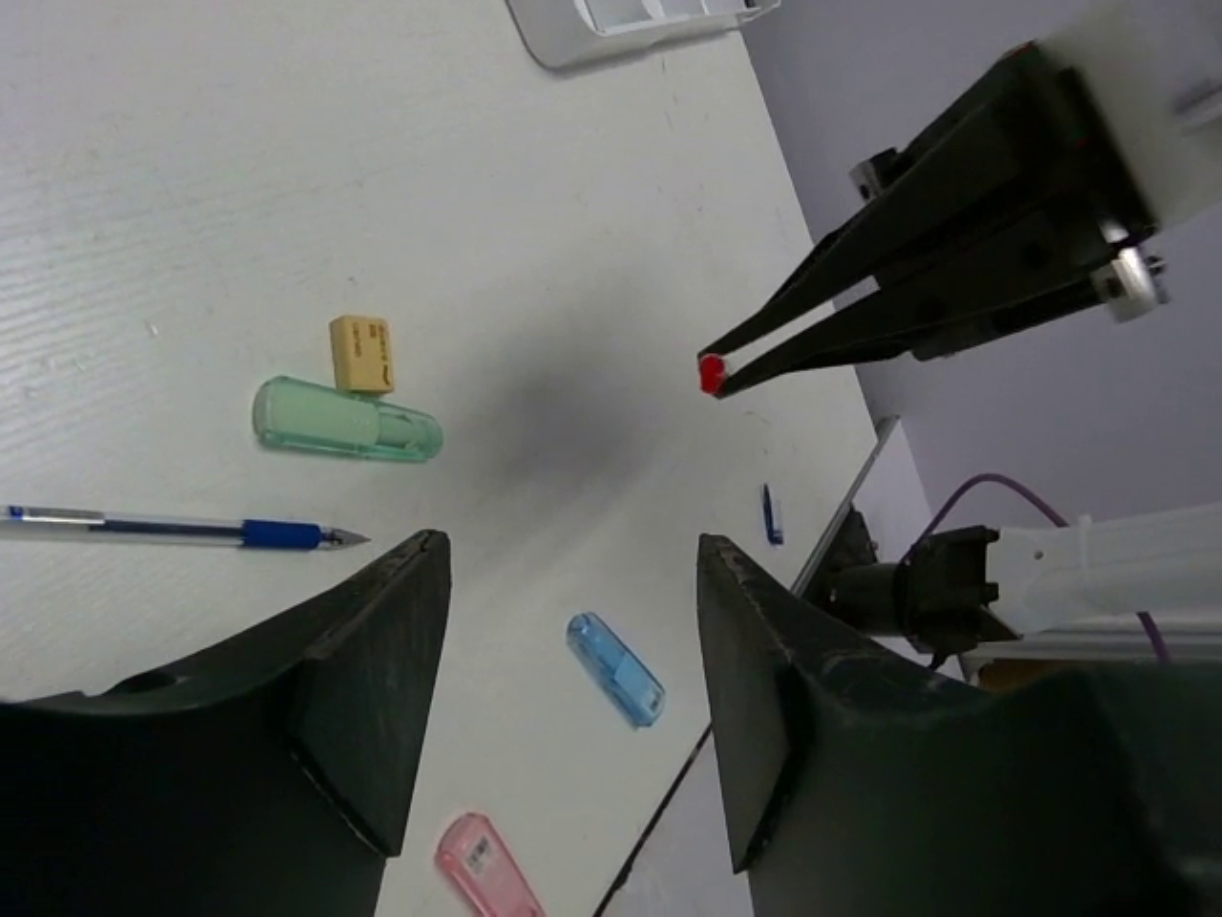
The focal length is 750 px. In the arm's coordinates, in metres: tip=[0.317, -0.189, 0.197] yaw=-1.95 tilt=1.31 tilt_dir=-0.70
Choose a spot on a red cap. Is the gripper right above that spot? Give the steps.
Red cap: pixel (711, 363)
Where the gripper would land: (190, 600)
Offset right in the image ≈ 0.101 m
Offset up in the image ≈ 0.080 m
Image right, in the arm's axes = (cos(yaw), sin(yaw)) = (cos(-1.95), sin(-1.95)) = (-0.370, -0.929)
Image up, in the arm's axes = (-sin(yaw), cos(yaw)) = (0.929, -0.370)
Move = offset right × image right + offset up × image up = 0.101 × (-0.370, -0.929) + 0.080 × (0.929, -0.370) = (0.037, -0.123) m
Target = tip + move = (0.317, -0.189) + (0.037, -0.123) = (0.354, -0.312) m
Length of the move = √(0.037² + (-0.123)²) = 0.128 m
Lined up (within 0.02 m)? 0.128 ≥ 0.02, so no
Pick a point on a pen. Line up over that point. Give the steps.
Pen: pixel (83, 526)
Where the gripper would land: (190, 600)
Offset right in the image ≈ -0.038 m
Offset up in the image ≈ 0.020 m
Image right, in the arm's axes = (cos(yaw), sin(yaw)) = (cos(-1.95), sin(-1.95)) = (-0.370, -0.929)
Image up, in the arm's axes = (-sin(yaw), cos(yaw)) = (0.929, -0.370)
Move = offset right × image right + offset up × image up = -0.038 × (-0.370, -0.929) + 0.020 × (0.929, -0.370) = (0.033, 0.028) m
Target = tip + move = (0.317, -0.189) + (0.033, 0.028) = (0.350, -0.161) m
Length of the move = √(0.033² + 0.028²) = 0.043 m
Already lined up (within 0.02 m)? 0.043 ≥ 0.02, so no
